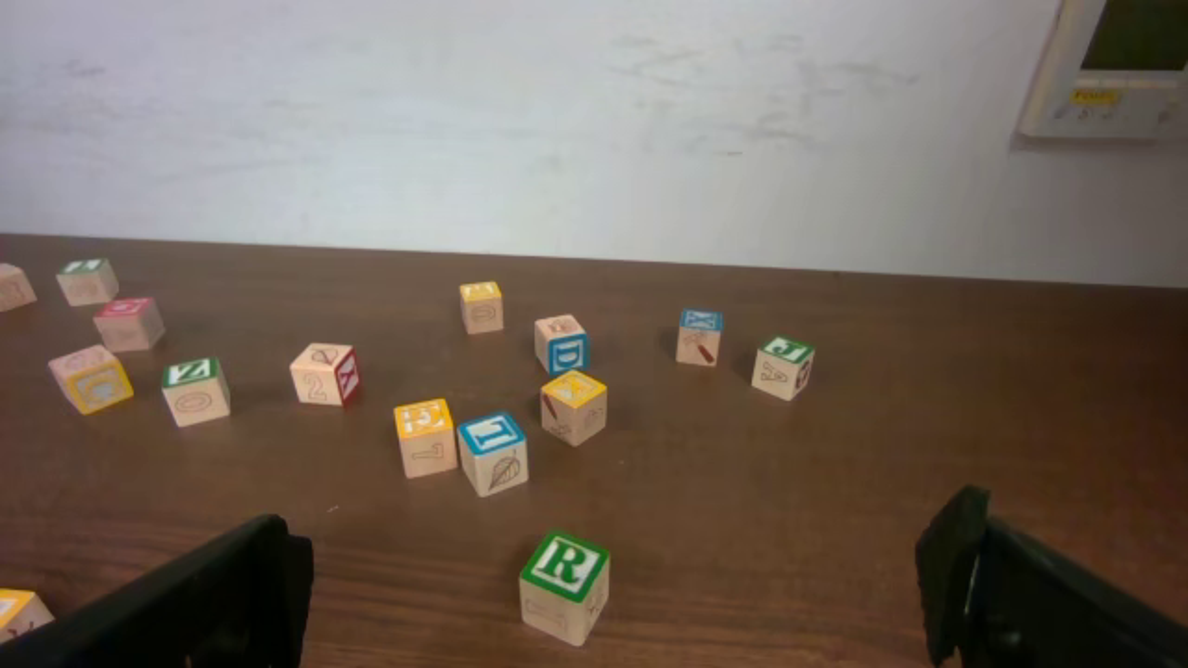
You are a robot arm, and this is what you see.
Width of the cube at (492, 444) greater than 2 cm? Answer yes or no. Yes.
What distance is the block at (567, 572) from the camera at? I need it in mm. That's 257 mm.
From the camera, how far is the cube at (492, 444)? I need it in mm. Approximately 327 mm.
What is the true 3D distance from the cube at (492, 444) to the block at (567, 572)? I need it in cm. approx 9.2 cm
